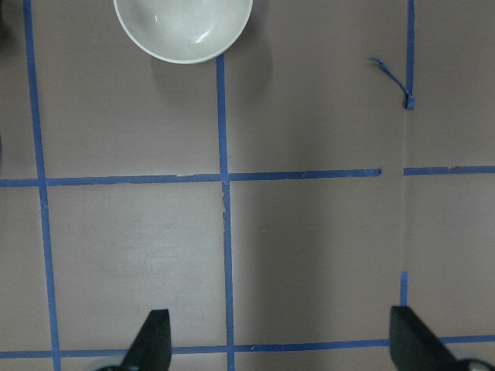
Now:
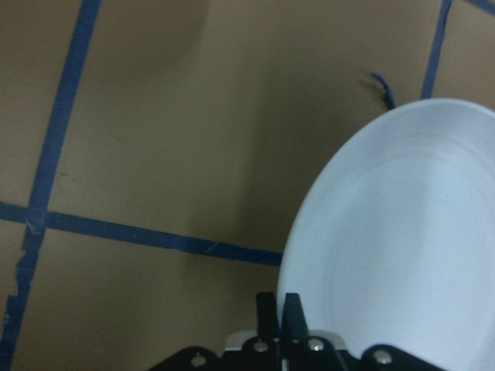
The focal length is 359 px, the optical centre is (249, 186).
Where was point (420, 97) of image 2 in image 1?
[406, 59]
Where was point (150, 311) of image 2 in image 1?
[282, 209]
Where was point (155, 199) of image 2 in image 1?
[272, 157]
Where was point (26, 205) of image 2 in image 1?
[219, 173]
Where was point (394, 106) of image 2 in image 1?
[389, 71]
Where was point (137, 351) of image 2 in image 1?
[281, 229]
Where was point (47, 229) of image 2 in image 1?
[230, 181]
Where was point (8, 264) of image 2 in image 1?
[219, 199]
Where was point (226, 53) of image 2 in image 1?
[287, 77]
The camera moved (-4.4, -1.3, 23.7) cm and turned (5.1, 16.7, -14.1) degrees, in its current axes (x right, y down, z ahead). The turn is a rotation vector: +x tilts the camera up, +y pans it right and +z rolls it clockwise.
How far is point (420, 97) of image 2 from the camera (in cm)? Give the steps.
Same point in image 1: (406, 59)
Lens distortion: small
Corrected for the turn = (406, 59) rotated by (-5.1, -16.7, 14.1) degrees = (311, 128)
Disparity in x = 311 - 420 = -109 px
Pixels from centre = 311 - 249 = 62 px
Depth = (focal length * move right - pixels from centre * move ahead) / disparity = (359 * (-4.4) - 62 * 23.7) / (-109) = (-1579.6 - 1469.4) / (-109) = -3049 / (-109) = 28.0 cm
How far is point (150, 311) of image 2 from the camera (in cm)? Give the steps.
Same point in image 1: (282, 209)
Lens distortion: small
Corrected for the turn = (282, 209) rotated by (-5.1, -16.7, 14.1) degrees = (166, 236)
Disparity in y = 236 - 311 = -75 px
Pixels from centre = 236 - 186 = 50 px
Depth = (focal length * move down - pixels from centre * move ahead) / disparity = (359 * (-1.3) - 50 * 23.7) / (-75) = (-466.7 - 1185) / (-75) = -1651.7 / (-75) = 22.0 cm
